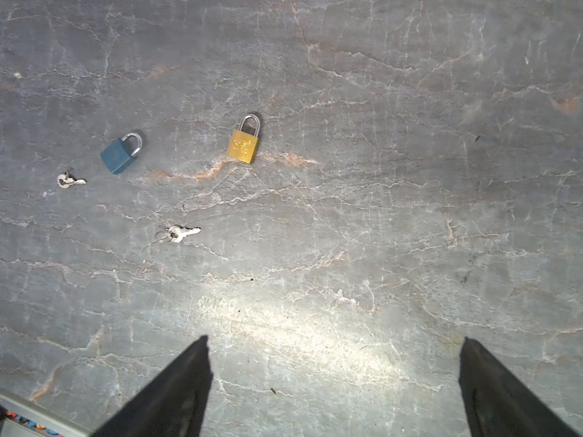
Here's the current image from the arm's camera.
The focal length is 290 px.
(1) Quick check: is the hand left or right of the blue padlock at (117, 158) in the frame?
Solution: right
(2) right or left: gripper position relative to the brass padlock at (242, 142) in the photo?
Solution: right
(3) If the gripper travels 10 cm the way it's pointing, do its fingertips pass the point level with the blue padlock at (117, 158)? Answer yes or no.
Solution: no
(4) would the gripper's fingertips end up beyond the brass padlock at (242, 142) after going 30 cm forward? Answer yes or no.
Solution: yes
